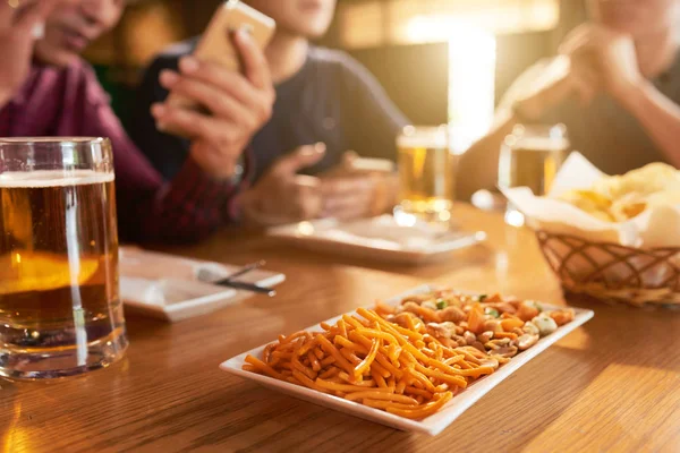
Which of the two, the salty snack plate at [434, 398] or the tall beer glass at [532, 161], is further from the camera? The tall beer glass.
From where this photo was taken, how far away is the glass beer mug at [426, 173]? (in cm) About 122.8 centimeters from the camera.
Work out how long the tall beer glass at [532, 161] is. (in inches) Approximately 5.3 inches.
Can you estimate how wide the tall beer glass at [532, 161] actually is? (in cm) The tall beer glass at [532, 161]: about 7.9 centimeters.
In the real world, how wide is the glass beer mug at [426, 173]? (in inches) It measures about 2.9 inches.
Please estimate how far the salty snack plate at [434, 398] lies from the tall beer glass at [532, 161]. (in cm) Looks like 61.3 centimeters.
